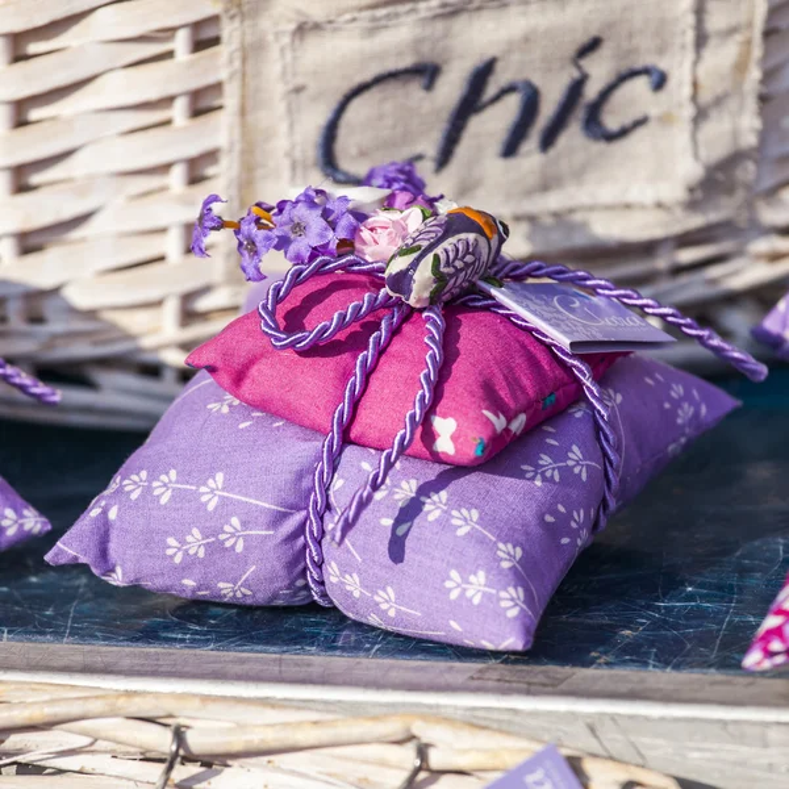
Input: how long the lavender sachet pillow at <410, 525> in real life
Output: 135 mm.
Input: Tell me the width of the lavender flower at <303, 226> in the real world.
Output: 15 mm.
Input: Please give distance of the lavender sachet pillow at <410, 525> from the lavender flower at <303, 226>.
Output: 69 mm.
